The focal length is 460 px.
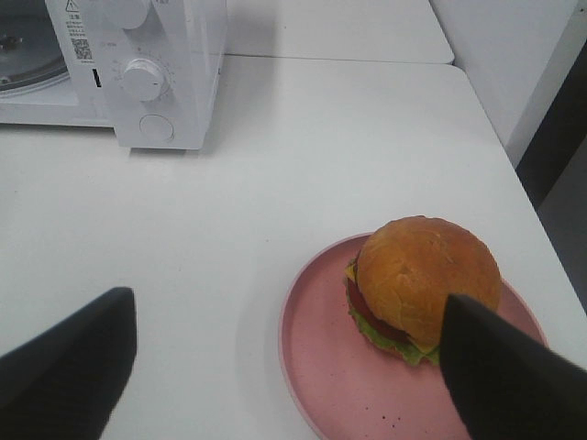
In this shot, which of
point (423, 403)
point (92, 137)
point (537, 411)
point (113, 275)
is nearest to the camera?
point (537, 411)

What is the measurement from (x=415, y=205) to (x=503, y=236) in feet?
0.282

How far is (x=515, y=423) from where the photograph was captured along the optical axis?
0.290 ft

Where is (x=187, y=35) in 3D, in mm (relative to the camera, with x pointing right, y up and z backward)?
(-96, 152, -414)

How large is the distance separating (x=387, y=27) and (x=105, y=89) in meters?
0.475

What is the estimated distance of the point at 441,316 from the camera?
28.6cm

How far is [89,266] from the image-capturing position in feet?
1.345

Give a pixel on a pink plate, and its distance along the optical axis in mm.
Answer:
(321, 367), 338 mm

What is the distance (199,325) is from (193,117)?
219mm

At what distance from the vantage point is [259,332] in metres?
0.366

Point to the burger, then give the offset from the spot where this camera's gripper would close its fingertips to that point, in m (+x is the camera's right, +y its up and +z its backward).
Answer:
(424,284), offset (0.082, -0.020, -0.170)

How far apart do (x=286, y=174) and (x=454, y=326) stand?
393 mm

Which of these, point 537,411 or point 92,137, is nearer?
point 537,411

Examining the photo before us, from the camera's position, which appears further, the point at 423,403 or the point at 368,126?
the point at 368,126

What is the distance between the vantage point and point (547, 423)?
79 millimetres

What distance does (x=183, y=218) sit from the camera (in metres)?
0.453

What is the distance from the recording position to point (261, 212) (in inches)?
18.10

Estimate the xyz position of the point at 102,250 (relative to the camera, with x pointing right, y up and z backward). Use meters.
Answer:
(-0.175, -0.043, -0.422)

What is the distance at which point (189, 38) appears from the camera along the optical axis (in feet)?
1.381
